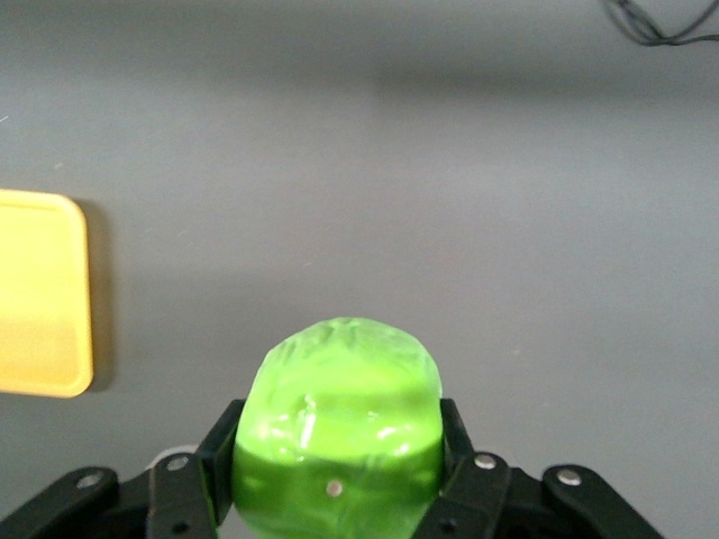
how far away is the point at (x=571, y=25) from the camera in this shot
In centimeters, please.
Looks like 47.4 cm.
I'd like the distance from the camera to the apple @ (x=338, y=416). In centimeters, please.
Roughly 12.3 cm from the viewpoint.
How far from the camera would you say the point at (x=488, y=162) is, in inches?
It's about 20.0 in away.
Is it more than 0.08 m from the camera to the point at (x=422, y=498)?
yes
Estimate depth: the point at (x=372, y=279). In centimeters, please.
About 54.5 cm.
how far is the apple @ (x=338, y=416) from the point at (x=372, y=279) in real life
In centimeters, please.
It's about 42.4 cm.
